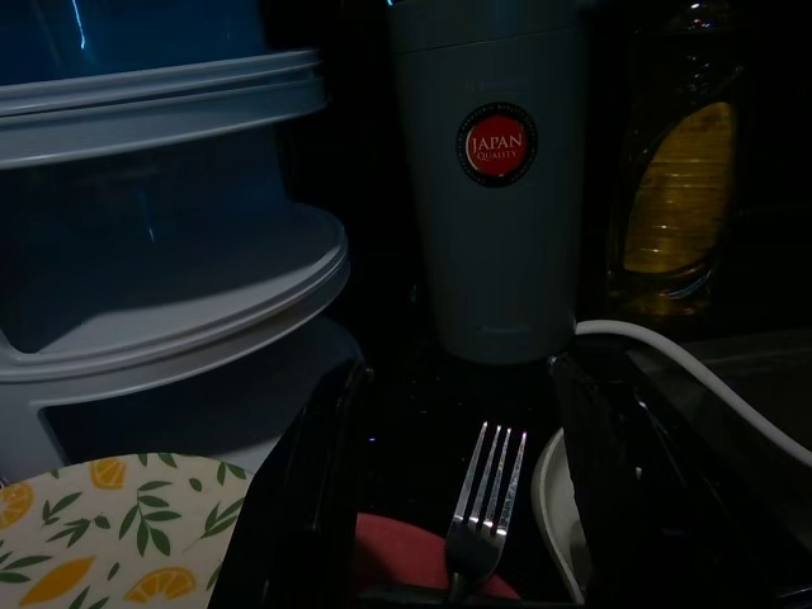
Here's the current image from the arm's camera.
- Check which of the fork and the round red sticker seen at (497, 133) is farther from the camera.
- Farther: the round red sticker
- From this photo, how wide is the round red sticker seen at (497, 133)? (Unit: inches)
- That'd be about 1.7 in.
